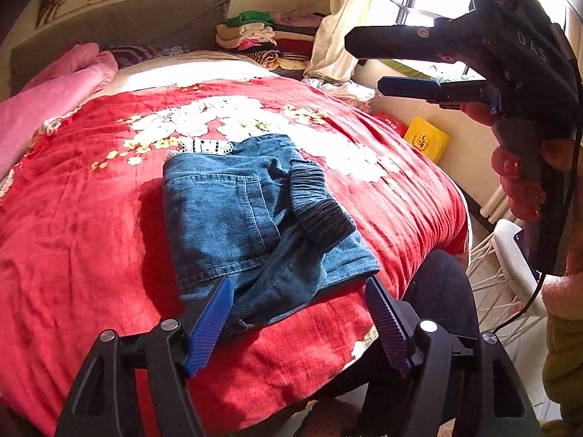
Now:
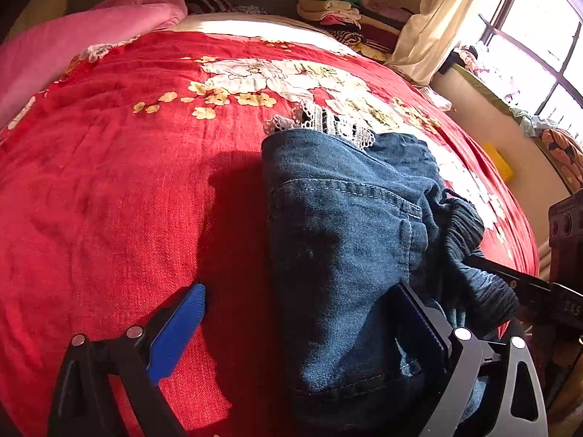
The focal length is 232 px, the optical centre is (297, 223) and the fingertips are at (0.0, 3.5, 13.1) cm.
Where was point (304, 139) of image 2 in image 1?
[178, 159]
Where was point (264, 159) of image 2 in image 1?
[163, 177]
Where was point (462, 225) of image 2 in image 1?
[300, 177]
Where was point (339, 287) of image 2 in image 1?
[187, 219]
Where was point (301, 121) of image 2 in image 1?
[181, 150]
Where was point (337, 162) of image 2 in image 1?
[194, 165]
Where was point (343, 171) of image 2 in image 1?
[198, 169]
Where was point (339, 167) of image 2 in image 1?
[195, 168]
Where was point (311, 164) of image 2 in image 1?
[180, 171]
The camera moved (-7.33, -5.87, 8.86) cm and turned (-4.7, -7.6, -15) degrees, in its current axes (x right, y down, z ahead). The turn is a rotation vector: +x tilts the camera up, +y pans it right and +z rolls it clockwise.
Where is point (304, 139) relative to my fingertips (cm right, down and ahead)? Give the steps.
Match in image 1: (178, 159)
Lens distortion: too large to triangulate
Estimated depth ~ 12.0 cm
Right of the camera ~ 0.4 cm
Down from the camera ~ -4.5 cm
From the fingertips = (right, down, depth) - fingertips = (0.4, -4.5, 12.0) - (0.0, 3.5, 13.1) = (0.4, -8.0, -1.1) cm
Would the fingertips close on that exact spot? no
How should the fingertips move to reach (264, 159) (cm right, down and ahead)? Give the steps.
Match in image 1: (163, 177)
Lens distortion: too large to triangulate
Estimated depth ~ 12.8 cm
Right of the camera ~ -1.9 cm
Down from the camera ~ -3.7 cm
From the fingertips = (right, down, depth) - fingertips = (-1.9, -3.7, 12.8) - (0.0, 3.5, 13.1) = (-1.9, -7.2, -0.3) cm
Would the fingertips close on that exact spot? no
